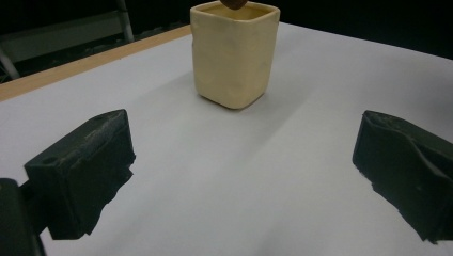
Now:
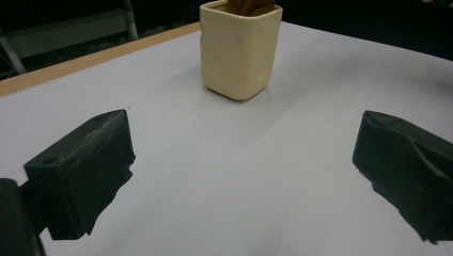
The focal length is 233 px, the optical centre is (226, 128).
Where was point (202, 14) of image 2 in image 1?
[193, 17]
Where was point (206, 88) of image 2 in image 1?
[200, 96]
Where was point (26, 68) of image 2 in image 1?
[19, 73]
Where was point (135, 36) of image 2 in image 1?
[130, 38]
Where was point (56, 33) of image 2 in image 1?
[49, 36]
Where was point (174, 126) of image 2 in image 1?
[165, 138]
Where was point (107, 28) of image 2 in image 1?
[102, 30]
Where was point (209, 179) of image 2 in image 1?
[202, 199]
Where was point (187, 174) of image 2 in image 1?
[178, 194]
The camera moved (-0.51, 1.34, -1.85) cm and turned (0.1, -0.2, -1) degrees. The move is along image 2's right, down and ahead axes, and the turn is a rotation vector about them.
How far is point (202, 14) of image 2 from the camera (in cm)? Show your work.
In image 1: (193, 17)
Lens distortion: small
Corrected for the turn = (193, 17) rotated by (-0.1, 0.2, 1) degrees = (196, 17)
Parallax in x = 196 - 202 = -6 px, too small to triangulate
Depth by eye ≈ 27.1 cm
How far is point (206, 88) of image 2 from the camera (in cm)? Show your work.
In image 1: (200, 96)
Lens distortion: small
Corrected for the turn = (200, 96) rotated by (-0.1, 0.2, 1) degrees = (201, 96)
Parallax in y = 96 - 88 = 8 px, too small to triangulate
Depth by eye ≈ 34.6 cm
